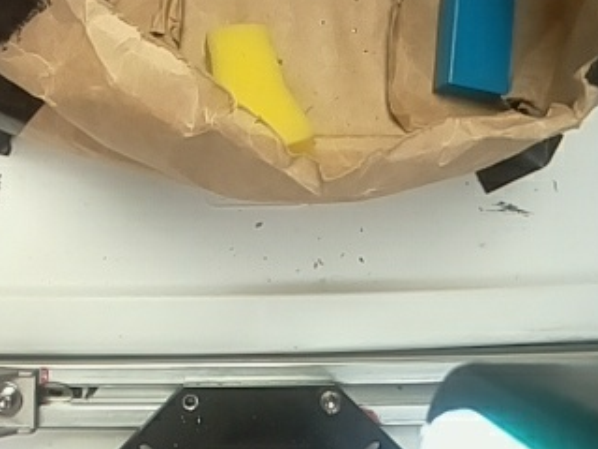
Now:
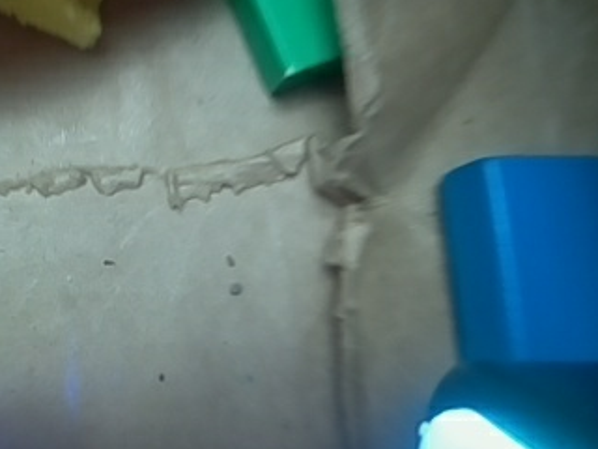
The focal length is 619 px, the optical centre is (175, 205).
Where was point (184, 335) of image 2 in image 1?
[334, 8]
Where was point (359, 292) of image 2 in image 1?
[402, 4]
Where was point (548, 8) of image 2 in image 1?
out of view
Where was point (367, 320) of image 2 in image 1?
[405, 16]
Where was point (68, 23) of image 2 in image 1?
out of view
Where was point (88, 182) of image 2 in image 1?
out of view
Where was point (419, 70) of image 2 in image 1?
out of view
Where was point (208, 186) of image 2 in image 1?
out of view
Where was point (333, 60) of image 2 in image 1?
out of view
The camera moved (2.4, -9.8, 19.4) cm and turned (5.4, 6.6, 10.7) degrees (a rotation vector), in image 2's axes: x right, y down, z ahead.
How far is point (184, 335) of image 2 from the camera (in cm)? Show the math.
In image 1: (334, 8)
Lens distortion: small
Corrected for the turn = (334, 8) rotated by (-5.4, -6.6, -10.7) degrees = (225, 55)
Disparity in y = 55 - 335 = -280 px
Pixels from centre = 55 - 205 = -150 px
Depth = (focal length × move down - pixels from centre × move ahead) / disparity = (619 × (-9.8) - (-150) × 19.4) / (-280) = (-6066.2 - (-2910)) / (-280) = -3156.2 / (-280) = 11.3 cm
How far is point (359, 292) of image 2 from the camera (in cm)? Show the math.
In image 1: (402, 4)
Lens distortion: small
Corrected for the turn = (402, 4) rotated by (-5.4, -6.6, -10.7) degrees = (286, 42)
Disparity in y = 42 - 292 = -250 px
Pixels from centre = 42 - 205 = -163 px
Depth = (focal length × move down - pixels from centre × move ahead) / disparity = (619 × (-9.8) - (-163) × 19.4) / (-250) = (-6066.2 - (-3162.2)) / (-250) = -2904 / (-250) = 11.6 cm
